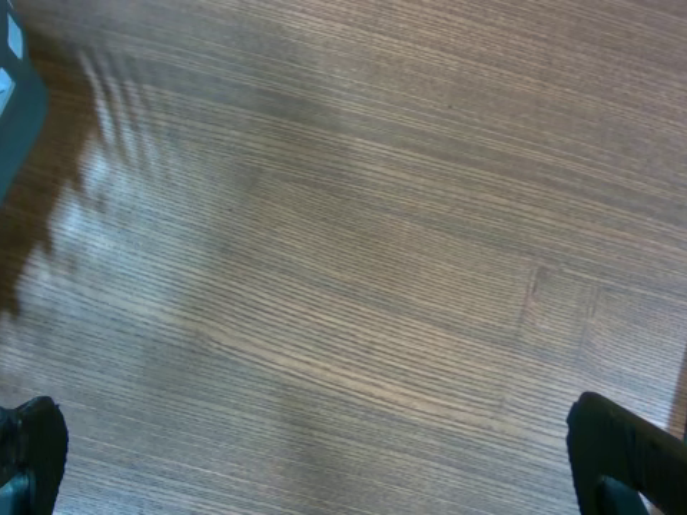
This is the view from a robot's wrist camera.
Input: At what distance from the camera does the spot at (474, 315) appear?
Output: 25.6 centimeters
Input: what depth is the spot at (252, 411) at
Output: 23.6 centimeters
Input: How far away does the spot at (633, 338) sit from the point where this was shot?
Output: 26.3 centimeters
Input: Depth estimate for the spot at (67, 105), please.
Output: 25.2 centimeters
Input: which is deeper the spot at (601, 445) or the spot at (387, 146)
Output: the spot at (387, 146)
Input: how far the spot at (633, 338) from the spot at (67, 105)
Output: 34.1 centimeters
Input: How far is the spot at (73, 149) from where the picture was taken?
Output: 24.8 centimeters
